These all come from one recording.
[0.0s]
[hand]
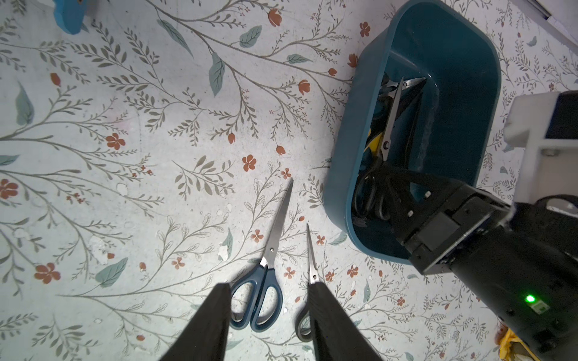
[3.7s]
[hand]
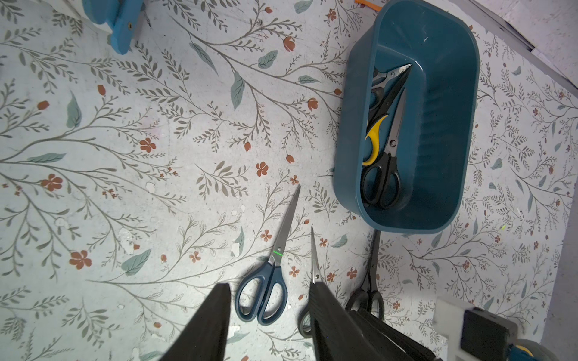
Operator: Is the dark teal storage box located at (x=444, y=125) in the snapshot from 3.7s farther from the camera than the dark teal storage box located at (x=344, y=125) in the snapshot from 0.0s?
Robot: Yes
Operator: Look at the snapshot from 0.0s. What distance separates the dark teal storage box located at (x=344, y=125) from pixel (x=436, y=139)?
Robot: 0.14m
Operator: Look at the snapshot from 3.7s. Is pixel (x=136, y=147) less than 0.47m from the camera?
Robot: Yes
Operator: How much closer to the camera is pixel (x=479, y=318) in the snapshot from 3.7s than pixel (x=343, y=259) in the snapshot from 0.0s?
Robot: 0.09m
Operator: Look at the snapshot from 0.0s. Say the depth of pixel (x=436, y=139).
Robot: 0.27m
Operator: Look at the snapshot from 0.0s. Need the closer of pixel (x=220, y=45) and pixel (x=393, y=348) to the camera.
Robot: Pixel (x=220, y=45)
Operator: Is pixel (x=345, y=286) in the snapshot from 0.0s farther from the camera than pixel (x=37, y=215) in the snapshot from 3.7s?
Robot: Yes
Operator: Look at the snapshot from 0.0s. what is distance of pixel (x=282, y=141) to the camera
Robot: 0.22m
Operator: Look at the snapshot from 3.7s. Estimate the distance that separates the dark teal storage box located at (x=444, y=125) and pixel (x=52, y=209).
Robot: 0.46m
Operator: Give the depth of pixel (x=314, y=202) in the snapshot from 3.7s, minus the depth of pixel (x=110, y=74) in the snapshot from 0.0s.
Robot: 0.08m
